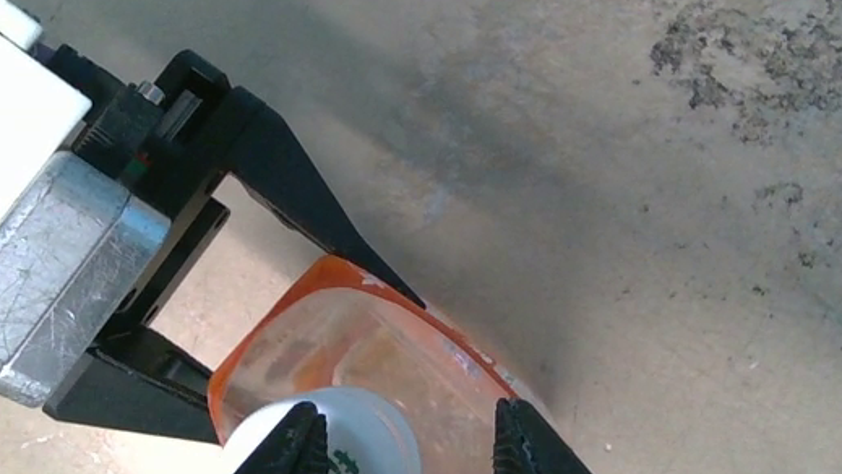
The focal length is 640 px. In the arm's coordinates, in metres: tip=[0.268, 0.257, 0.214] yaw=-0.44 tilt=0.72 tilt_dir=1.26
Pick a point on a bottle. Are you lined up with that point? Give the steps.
Bottle: at (341, 328)
Spot straight below the gripper: (447, 404)
Error right in the picture ≈ -0.029 m
Error up in the picture ≈ 0.020 m
Picture right, in the arm's axes = (cos(yaw), sin(yaw)) = (cos(-0.44), sin(-0.44)) = (0.905, -0.426)
Picture up, in the arm's axes = (-sin(yaw), cos(yaw)) = (0.426, 0.905)
Move = error right · picture right + error up · picture up = -0.029 · (0.905, -0.426) + 0.020 · (0.426, 0.905) = (-0.018, 0.030) m
New position = tip + move = (0.268, 0.257) + (-0.018, 0.030) = (0.250, 0.287) m
Distance to move = √((-0.018)² + 0.030²) = 0.035 m
Lined up (within 0.02 m)? 0.035 ≥ 0.02, so no
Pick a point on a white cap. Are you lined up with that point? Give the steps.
White cap: at (373, 445)
Spot straight below the gripper: (447, 404)
Error right in the picture ≈ -0.009 m
Error up in the picture ≈ -0.004 m
Picture right, in the arm's axes = (cos(yaw), sin(yaw)) = (cos(-0.44), sin(-0.44)) = (0.905, -0.426)
Picture up, in the arm's axes = (-sin(yaw), cos(yaw)) = (0.426, 0.905)
Move = error right · picture right + error up · picture up = -0.009 · (0.905, -0.426) + (-0.004) · (0.426, 0.905) = (-0.010, 0.000) m
New position = tip + move = (0.268, 0.257) + (-0.010, 0.000) = (0.258, 0.257) m
Distance to move = √((-0.010)² + 0.000²) = 0.010 m
Lined up (within 0.02 m)? 0.010 < 0.02, so yes
